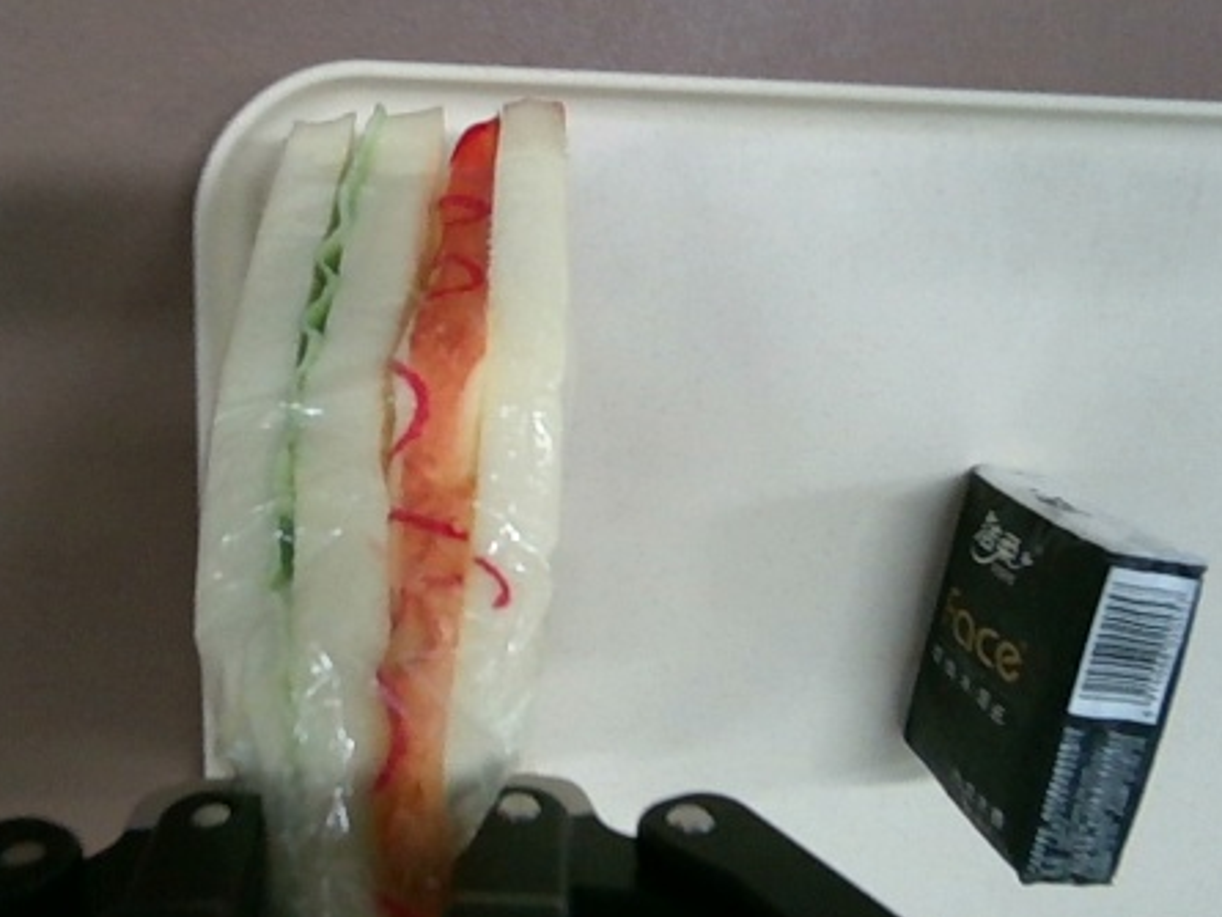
Q1. in this photo, which way does the small black box located at <1061, 627> have to slide to end up at the tray located at <852, 297>: right or left?
A1. Left

Q2. is the small black box located at <1061, 627> less than 2.9 cm across
Reply YES or NO.
A2. NO

Q3. vertically in the picture, does the small black box located at <1061, 627> go down or up to reach the tray located at <852, 297>?
A3. Up

